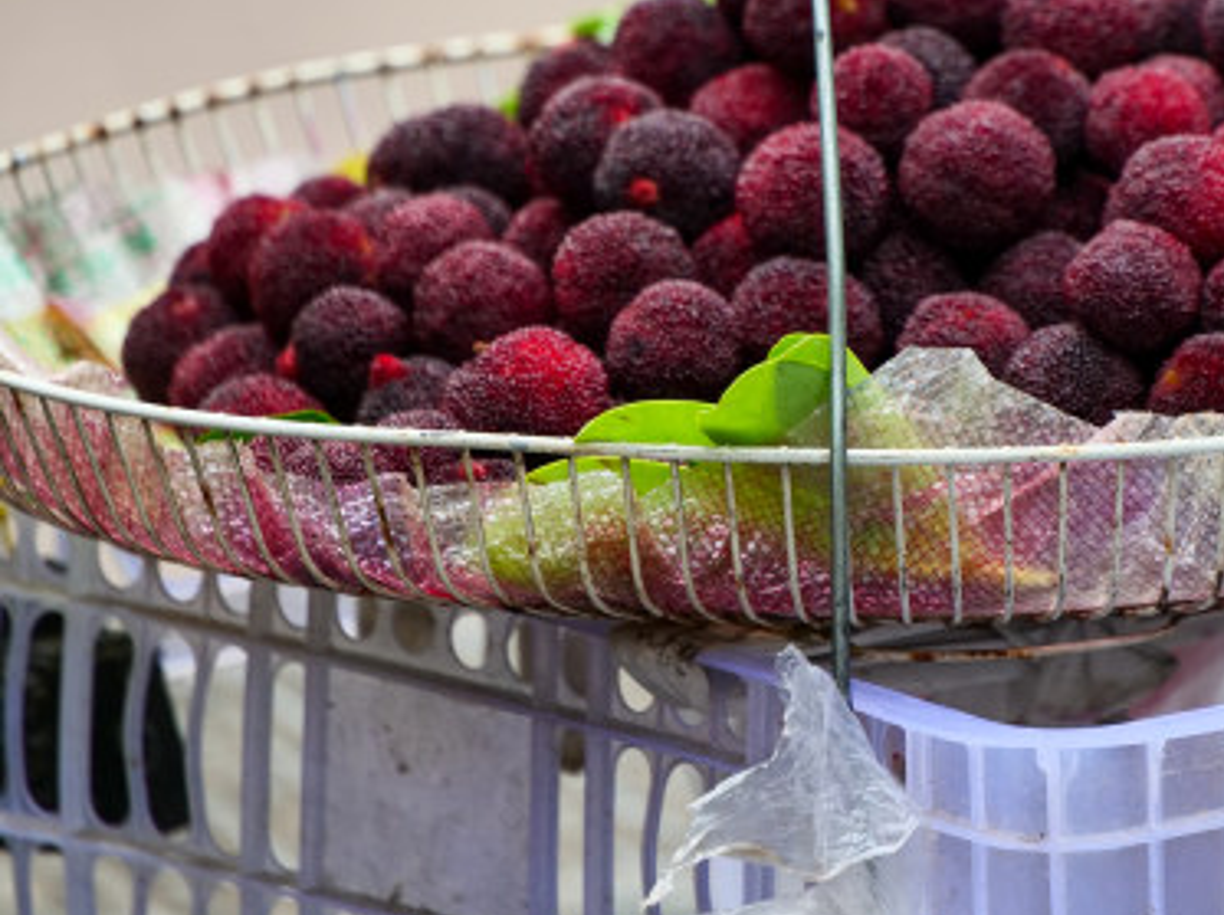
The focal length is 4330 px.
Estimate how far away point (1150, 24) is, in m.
0.864
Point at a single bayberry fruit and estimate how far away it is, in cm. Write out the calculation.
Pixel: (526, 385)
Endpoints: (444, 395), (605, 378)
Span in the image = √((605 - 444)² + (395 - 378)²) = 162 px
True span ≈ 2.9 cm
Distance = focal length · true span / span in the image = 4330 · 2.9 / 162 = 77.5 cm
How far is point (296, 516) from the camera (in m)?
0.754
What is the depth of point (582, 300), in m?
0.809
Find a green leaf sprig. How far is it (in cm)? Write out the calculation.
Pixel: (723, 414)
Endpoints: (529, 483), (858, 362)
Span in the image = √((858 - 529)² + (483 - 362)²) = 351 px
True span ≈ 6.1 cm
Distance = focal length · true span / span in the image = 4330 · 6.1 / 351 = 75.3 cm
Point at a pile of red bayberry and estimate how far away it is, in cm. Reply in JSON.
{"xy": [969, 175], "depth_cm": 81.1}
